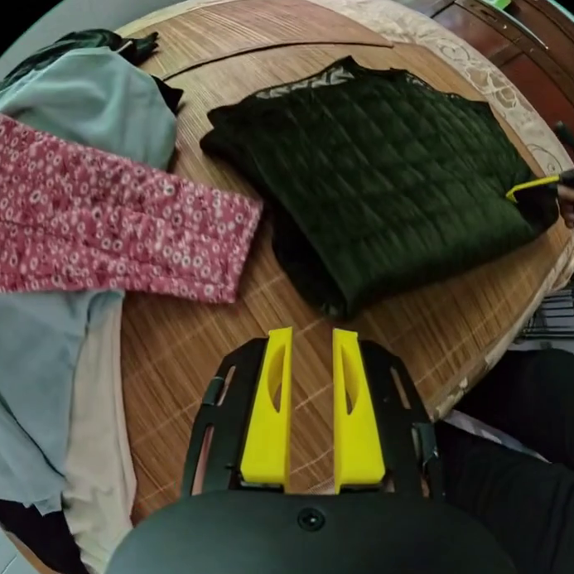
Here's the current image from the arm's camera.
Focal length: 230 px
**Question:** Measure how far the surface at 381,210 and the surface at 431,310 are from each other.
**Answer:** Roughly 13.4 centimetres in a straight line.

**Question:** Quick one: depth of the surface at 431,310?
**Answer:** That's 25.2 centimetres.

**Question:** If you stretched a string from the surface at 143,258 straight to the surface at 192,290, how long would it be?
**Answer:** Around 6.2 centimetres.

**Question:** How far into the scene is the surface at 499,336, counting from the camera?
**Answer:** 24.8 centimetres, roughly.

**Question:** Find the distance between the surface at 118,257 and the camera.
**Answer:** It's 20.2 centimetres away.

